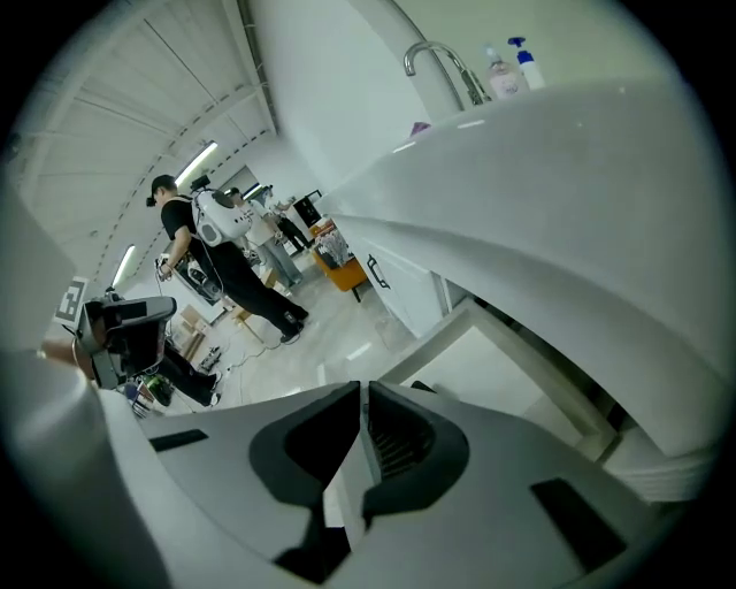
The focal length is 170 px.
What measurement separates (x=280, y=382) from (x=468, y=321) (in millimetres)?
1385

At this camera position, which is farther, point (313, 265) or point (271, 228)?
point (313, 265)

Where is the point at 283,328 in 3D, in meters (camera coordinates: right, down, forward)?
(-0.729, 0.280, 1.475)

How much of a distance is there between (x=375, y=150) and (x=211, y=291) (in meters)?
5.253

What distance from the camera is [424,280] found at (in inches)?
9.97

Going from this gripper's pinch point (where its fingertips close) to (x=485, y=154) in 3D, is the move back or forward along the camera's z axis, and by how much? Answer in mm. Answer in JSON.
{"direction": "back", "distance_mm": 69}

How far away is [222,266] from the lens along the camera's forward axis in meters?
1.039

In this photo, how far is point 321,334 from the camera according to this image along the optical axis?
1.364m

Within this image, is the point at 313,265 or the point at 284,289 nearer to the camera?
the point at 284,289

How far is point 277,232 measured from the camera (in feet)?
7.177

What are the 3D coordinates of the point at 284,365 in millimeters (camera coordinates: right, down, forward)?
(-655, 559, 1306)

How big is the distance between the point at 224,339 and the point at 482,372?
3634 millimetres

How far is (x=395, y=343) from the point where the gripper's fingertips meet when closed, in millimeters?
906

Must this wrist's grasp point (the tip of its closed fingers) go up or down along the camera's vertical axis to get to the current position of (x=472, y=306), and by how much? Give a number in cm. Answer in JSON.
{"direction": "up", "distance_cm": 3.9}

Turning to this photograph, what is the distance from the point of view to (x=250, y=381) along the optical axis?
1.369 m

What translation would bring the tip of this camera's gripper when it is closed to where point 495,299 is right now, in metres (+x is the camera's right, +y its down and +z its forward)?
(0.110, -0.051, 0.012)

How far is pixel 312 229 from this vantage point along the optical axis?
95.29 inches

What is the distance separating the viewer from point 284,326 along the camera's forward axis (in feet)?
4.819

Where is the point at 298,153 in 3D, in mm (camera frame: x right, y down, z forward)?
(-1176, -2579, 2471)

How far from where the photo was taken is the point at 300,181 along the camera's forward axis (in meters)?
3.321

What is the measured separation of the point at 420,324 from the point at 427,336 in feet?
0.876

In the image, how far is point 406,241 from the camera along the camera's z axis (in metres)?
0.215

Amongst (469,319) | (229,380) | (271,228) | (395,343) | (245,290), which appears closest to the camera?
(469,319)

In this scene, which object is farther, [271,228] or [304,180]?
[304,180]

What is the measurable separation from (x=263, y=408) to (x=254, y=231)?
8.299 feet

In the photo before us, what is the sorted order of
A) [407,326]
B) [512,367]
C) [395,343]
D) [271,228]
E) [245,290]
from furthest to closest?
[271,228]
[245,290]
[395,343]
[407,326]
[512,367]

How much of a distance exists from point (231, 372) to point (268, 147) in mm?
4320
